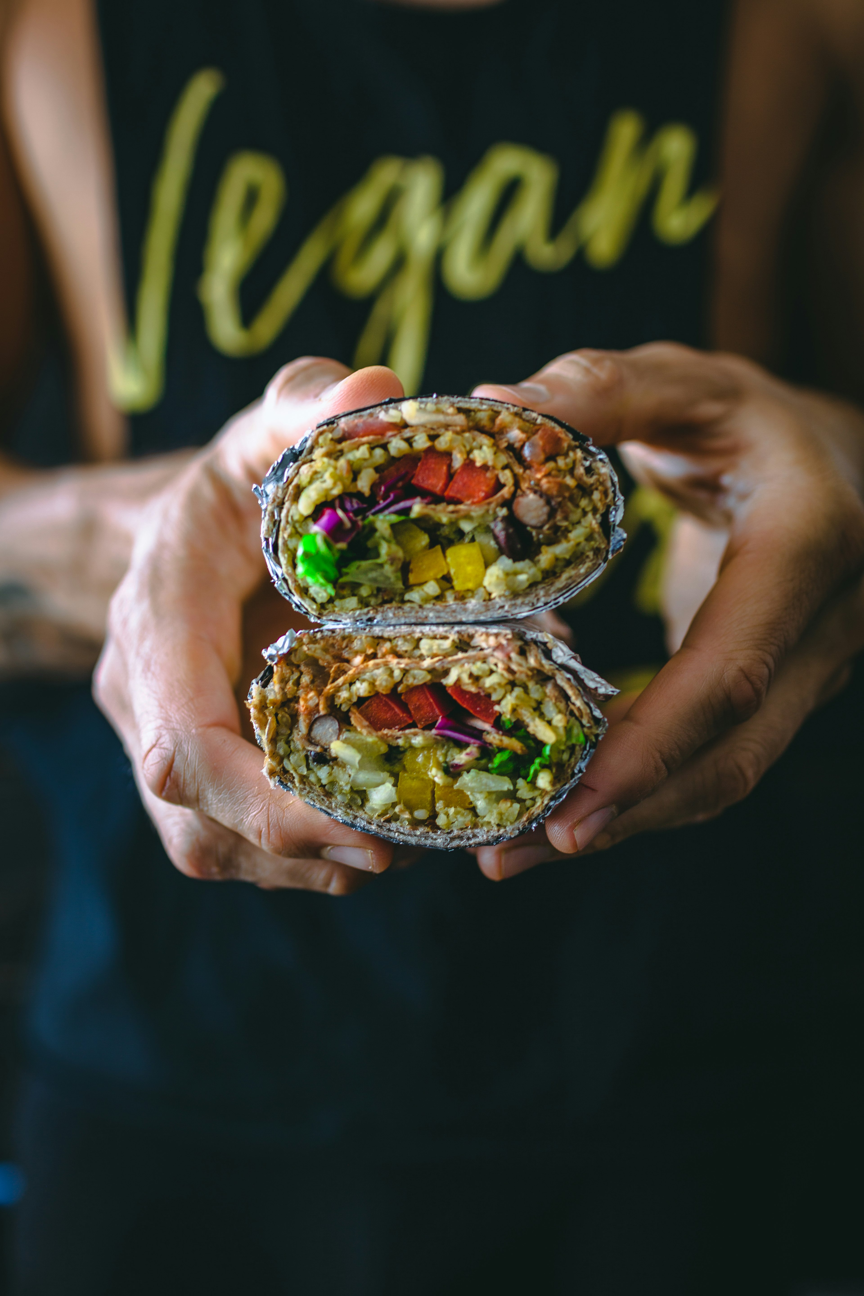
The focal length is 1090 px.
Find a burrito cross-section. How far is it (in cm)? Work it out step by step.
Position in the image: (428, 727)
Endpoints: (254, 722), (599, 735)
Size in pixels = sqrt((599 - 254)^2 + (735 - 722)^2) = 345 px
Real size ≈ 7.2 cm
Depth = focal length * real size / size in pixels = 1090 * 7.2 / 345 = 22.7 cm
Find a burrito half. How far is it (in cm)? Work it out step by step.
Position in the image: (439, 513)
Endpoints: (263, 524), (621, 503)
Size in pixels = sqrt((621 - 263)^2 + (524 - 503)^2) = 359 px
Real size ≈ 7.3 cm
Depth = focal length * real size / size in pixels = 1090 * 7.3 / 359 = 22.2 cm
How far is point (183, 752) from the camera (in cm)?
23.8
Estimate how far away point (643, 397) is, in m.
0.258
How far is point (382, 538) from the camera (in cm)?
22.4
